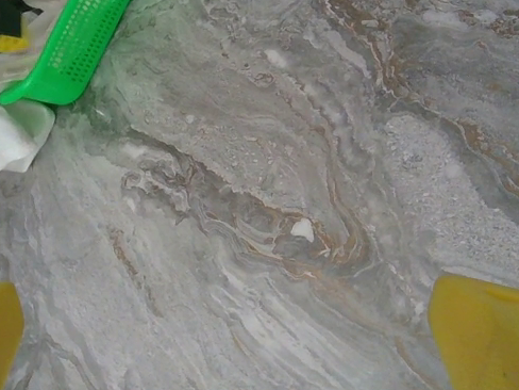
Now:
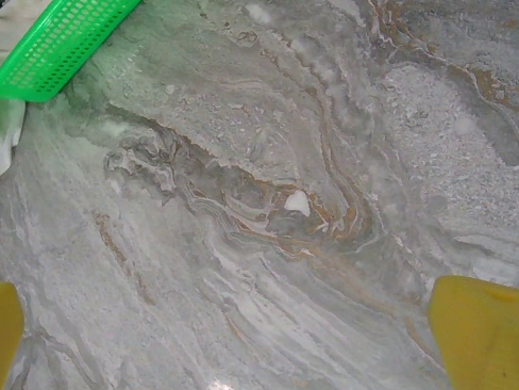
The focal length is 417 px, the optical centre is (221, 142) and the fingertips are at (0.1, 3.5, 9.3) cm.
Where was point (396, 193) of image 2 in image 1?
[391, 225]
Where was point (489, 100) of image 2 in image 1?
[475, 150]
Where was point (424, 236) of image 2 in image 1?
[415, 265]
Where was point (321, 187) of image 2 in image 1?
[325, 216]
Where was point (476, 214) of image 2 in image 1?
[461, 248]
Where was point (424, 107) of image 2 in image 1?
[419, 152]
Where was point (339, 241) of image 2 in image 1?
[339, 266]
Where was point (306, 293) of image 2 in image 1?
[307, 312]
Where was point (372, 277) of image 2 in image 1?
[367, 300]
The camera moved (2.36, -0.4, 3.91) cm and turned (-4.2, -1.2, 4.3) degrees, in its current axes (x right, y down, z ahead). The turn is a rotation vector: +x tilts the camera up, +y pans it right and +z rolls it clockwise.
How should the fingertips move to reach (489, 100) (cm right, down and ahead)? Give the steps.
Same point in image 1: (475, 150)
Lens distortion: small
With the camera's turn undone = (475, 150) rotated by (4.2, 1.2, -4.3) degrees = (487, 100)
Parallax in x = 487 - 489 = -2 px, too small to triangulate
Depth by eye ≈ 27.0 cm
Right of the camera ≈ 17.6 cm
Down from the camera ≈ -2.7 cm
From the fingertips = (right, down, depth) - fingertips = (17.6, -2.7, 27.0) - (0.1, 3.5, 9.3) = (17.5, -6.2, 17.7) cm
Between the fingers? no
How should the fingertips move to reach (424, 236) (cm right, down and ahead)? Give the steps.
Same point in image 1: (415, 265)
Lens distortion: small
With the camera's turn undone = (415, 265) rotated by (4.2, 1.2, -4.3) degrees = (430, 219)
Parallax in y = 219 - 236 = -17 px
Pixels from centre = 219 - 142 = 77 px
Depth = (focal length · move down - pixels from centre · move ahead) / parallax = (417 · (-0.4) - 77 · 3.91) / (-17) = (-166.8 - 301.07) / (-17) = -467.87 / (-17) = 27.5 cm
Right of the camera = (x - centre x) · depth / focal length = (424 - 221) · 27.5 / 417 = 13.4 cm
Down from the camera = (y - centre y) · depth / focal length = (236 - 142) · 27.5 / 417 = 6.2 cm
From the fingertips = (right, down, depth) - fingertips = (13.4, 6.2, 27.5) - (0.1, 3.5, 9.3) = (13.3, 2.7, 18.2) cm
Between the fingers? no
